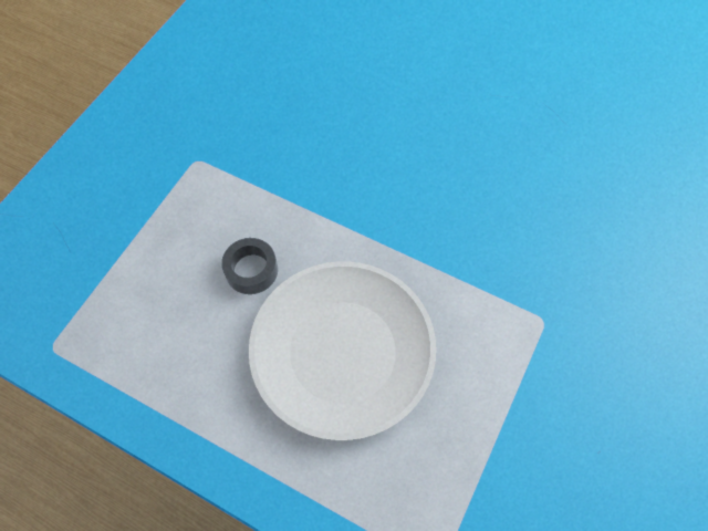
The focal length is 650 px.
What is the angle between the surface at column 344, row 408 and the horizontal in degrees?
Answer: 23
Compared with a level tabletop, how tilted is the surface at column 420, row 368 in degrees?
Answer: 34
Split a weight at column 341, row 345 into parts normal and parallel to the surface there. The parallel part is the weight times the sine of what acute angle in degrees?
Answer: 0
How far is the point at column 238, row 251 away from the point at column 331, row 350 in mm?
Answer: 124
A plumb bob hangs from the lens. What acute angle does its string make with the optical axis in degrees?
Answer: 26
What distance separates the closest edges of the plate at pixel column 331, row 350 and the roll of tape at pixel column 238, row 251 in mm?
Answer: 13
